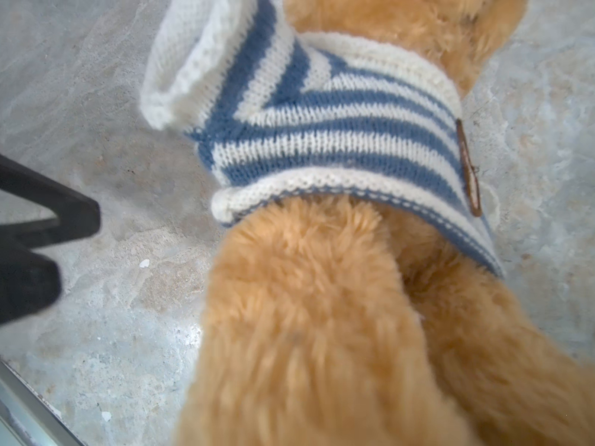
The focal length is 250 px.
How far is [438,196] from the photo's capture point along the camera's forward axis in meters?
0.072

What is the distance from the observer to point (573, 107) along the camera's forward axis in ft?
0.585

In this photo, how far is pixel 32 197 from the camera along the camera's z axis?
10.2 cm

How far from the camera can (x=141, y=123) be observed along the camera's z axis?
10.00 inches

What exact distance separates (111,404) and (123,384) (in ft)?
0.053

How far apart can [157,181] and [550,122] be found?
1.027ft

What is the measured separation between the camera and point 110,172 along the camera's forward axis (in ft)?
0.812

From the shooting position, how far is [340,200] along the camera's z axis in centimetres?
6.6

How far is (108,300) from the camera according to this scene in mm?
214

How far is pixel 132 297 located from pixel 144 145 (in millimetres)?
131

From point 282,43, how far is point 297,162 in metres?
0.033

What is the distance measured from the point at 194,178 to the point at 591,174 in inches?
11.59

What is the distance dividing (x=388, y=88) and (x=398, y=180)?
34 mm

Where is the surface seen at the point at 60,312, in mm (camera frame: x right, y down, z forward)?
(-205, 73, 221)

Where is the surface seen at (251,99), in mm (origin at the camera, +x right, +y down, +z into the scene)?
(-13, -33, 76)

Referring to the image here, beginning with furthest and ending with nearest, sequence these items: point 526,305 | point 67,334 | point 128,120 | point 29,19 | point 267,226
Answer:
point 29,19, point 128,120, point 67,334, point 526,305, point 267,226

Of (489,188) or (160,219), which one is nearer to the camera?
(489,188)

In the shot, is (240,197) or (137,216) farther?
(137,216)

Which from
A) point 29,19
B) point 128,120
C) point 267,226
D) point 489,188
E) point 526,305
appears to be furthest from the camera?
point 29,19

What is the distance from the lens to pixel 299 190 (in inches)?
2.64

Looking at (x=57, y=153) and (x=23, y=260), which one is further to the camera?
(x=57, y=153)

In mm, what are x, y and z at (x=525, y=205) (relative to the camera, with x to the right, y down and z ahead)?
(157, -11, 168)

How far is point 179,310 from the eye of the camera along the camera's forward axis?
0.200 meters
